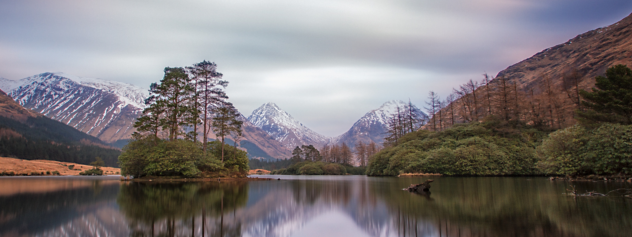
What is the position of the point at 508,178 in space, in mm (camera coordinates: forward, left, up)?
(45232, -24100, -7647)

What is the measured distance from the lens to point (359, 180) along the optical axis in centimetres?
5172

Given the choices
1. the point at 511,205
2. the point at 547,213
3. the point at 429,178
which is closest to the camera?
the point at 547,213

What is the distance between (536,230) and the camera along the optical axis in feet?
29.0

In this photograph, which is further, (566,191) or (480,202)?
(566,191)

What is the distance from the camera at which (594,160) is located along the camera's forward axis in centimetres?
3490

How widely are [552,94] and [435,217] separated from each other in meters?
69.6

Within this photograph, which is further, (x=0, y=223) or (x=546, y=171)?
(x=546, y=171)

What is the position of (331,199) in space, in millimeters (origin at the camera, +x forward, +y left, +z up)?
(19664, -764, -4718)

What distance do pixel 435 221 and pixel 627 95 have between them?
37.5 metres

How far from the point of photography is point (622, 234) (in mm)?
8180

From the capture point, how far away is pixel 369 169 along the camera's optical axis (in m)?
79.0

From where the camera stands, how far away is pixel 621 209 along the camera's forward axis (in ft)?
41.6

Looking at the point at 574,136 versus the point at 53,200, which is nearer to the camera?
the point at 53,200

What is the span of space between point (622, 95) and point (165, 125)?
1922 inches

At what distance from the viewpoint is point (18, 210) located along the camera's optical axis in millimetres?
11474

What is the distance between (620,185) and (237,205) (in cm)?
2796

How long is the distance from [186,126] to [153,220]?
106ft

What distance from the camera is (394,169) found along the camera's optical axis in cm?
6849

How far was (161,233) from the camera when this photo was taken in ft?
27.2

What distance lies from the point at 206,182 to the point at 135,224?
2787cm

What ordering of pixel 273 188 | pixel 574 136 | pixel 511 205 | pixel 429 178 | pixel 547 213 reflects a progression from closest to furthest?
pixel 547 213 → pixel 511 205 → pixel 273 188 → pixel 574 136 → pixel 429 178

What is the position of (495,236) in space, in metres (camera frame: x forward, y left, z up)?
(8.21, -4.08, -2.72)
